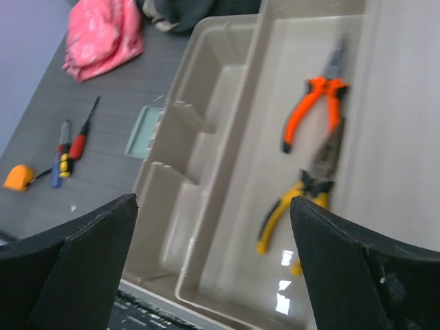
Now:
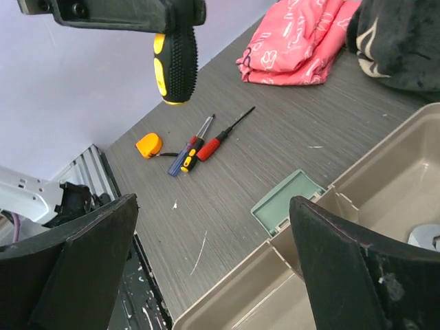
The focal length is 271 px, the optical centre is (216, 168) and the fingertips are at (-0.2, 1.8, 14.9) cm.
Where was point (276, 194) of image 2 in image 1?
[137, 131]
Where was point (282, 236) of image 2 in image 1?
[155, 151]
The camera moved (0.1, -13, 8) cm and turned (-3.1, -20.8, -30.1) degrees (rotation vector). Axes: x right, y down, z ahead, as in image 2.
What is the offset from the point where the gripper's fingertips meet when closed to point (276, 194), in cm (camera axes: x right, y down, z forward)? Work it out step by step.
Match in image 1: (137, 131)
Lens distortion: small
With the camera's turn undone = (137, 131) rotated by (3.1, 20.8, 30.1) degrees = (265, 108)
Disparity in y = 108 - 194 = -86 px
Pixels from centre = 108 - 168 = -60 px
Depth = (focal length · move down - pixels from centre · move ahead) / disparity = (271 · (-13) - (-60) · 8) / (-86) = (-3523 - (-480)) / (-86) = -3043 / (-86) = 35.4 cm
Right of the camera = (x - centre x) · depth / focal length = (276 - 216) · 35.4 / 271 = 7.8 cm
Down from the camera = (y - centre y) · depth / focal length = (194 - 168) · 35.4 / 271 = 3.4 cm
Offset = (right, down, depth) - fingertips = (7.8, 3.4, 35.4) - (-0.2, 1.8, 14.9) = (8.0, 1.6, 20.5) cm
Would the fingertips close on that exact spot? no
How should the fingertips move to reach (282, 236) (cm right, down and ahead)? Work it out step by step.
Match in image 1: (155, 151)
Lens distortion: small
With the camera's turn undone = (155, 151) rotated by (3.1, 20.8, 30.1) degrees = (271, 134)
Disparity in y = 134 - 236 = -102 px
Pixels from centre = 134 - 168 = -34 px
Depth = (focal length · move down - pixels from centre · move ahead) / disparity = (271 · (-13) - (-34) · 8) / (-102) = (-3523 - (-272)) / (-102) = -3251 / (-102) = 31.9 cm
Right of the camera = (x - centre x) · depth / focal length = (282 - 216) · 31.9 / 271 = 7.8 cm
Down from the camera = (y - centre y) · depth / focal length = (236 - 168) · 31.9 / 271 = 8.0 cm
Offset = (right, down, depth) - fingertips = (7.8, 8.0, 31.9) - (-0.2, 1.8, 14.9) = (8.0, 6.2, 17.0) cm
Would the fingertips close on that exact spot? no
